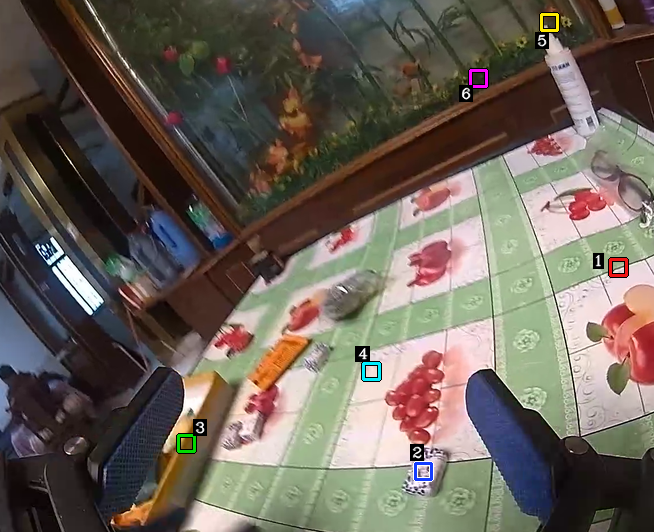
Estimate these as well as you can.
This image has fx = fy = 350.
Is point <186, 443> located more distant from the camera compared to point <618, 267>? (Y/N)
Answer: Y
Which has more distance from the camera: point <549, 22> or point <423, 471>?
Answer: Point <549, 22>
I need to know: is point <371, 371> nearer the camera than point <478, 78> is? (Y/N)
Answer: Y
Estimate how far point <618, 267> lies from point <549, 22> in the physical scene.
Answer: 46.0in
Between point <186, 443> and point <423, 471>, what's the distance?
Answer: 11.0in
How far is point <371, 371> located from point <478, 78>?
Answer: 44.6in
